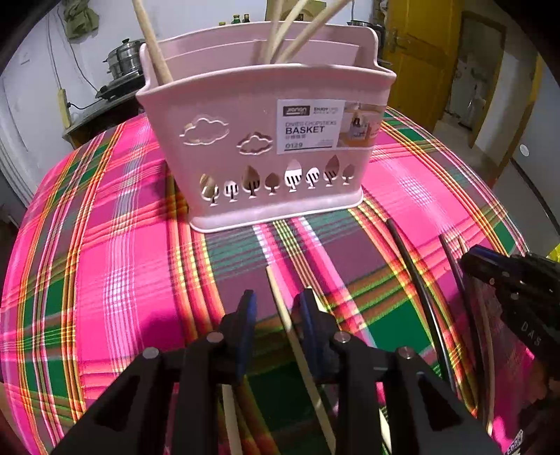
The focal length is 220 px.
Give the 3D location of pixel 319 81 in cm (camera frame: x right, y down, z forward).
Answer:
(2.0, -7.7, 8.2)

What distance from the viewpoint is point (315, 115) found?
0.099 m

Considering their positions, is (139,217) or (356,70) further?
(139,217)

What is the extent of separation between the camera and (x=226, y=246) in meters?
0.145

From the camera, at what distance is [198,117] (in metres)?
0.087

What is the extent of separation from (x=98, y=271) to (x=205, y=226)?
10.7 cm

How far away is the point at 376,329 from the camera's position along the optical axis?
4.38 inches

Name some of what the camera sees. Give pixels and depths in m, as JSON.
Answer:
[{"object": "pale chopstick", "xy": [283, 311], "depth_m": 0.120}]

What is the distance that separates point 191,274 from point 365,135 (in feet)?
0.471

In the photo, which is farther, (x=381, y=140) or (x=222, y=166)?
(x=381, y=140)

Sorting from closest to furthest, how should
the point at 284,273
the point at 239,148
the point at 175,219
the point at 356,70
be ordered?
the point at 356,70 → the point at 239,148 → the point at 284,273 → the point at 175,219

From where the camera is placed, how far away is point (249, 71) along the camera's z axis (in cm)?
7.2

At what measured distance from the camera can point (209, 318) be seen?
0.389 feet

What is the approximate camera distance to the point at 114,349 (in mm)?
101

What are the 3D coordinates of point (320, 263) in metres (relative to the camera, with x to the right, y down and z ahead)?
(0.028, 0.015, 0.137)

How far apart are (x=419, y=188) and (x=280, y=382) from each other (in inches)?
8.18

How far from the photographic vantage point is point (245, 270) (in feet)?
0.445

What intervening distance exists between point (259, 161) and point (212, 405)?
119 millimetres
